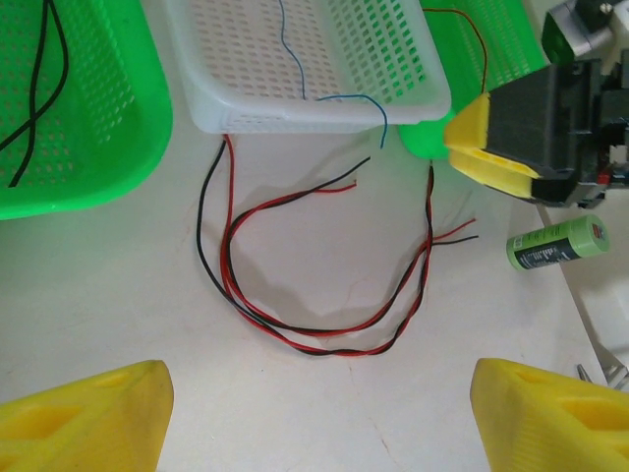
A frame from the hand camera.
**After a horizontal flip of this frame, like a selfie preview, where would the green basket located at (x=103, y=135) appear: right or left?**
Right.

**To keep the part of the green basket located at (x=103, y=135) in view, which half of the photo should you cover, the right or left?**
Right.

